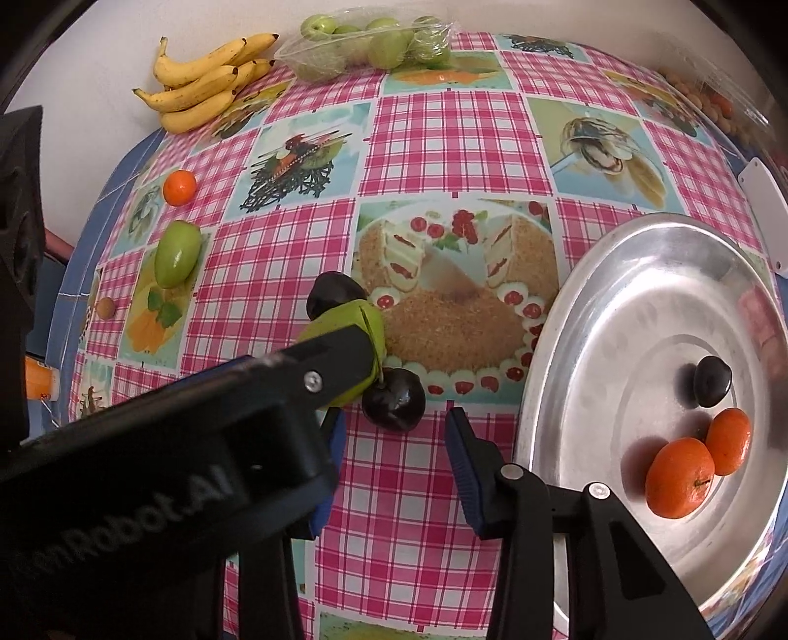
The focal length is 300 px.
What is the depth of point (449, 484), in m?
0.127
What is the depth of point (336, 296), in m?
0.140
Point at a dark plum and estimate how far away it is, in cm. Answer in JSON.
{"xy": [394, 400], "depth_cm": 12.3}
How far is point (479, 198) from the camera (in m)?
0.158
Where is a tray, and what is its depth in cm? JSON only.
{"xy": [640, 275], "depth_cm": 11.9}
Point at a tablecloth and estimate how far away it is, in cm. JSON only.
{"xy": [443, 128], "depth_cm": 17.9}
